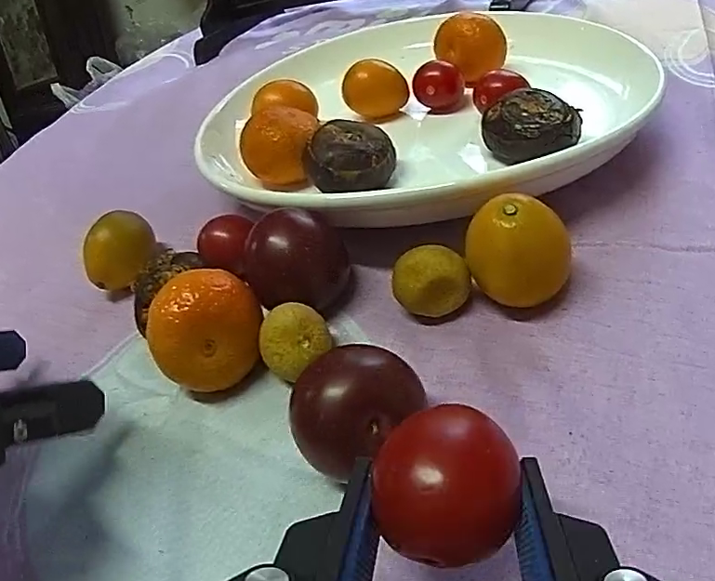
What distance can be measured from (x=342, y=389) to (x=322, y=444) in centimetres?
1.6

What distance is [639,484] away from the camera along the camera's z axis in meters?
0.14

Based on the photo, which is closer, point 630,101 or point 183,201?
point 630,101

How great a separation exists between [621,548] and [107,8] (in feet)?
6.17

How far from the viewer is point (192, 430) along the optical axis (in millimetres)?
197

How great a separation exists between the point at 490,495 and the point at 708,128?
0.25 metres

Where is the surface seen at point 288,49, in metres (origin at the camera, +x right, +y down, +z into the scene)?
(-0.069, -0.221, 0.494)

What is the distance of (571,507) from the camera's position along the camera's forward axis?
0.14 metres

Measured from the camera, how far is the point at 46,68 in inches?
58.74

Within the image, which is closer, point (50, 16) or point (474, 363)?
point (474, 363)

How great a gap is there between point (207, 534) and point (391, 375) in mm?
78

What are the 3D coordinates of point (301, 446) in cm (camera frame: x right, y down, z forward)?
(-1.6, 4.2, 15.3)

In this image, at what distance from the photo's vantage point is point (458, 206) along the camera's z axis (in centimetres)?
21.0

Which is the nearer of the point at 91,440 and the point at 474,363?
the point at 474,363

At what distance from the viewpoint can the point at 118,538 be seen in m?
0.17

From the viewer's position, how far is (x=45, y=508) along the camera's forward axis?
18.5 cm

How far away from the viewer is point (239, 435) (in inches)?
7.46
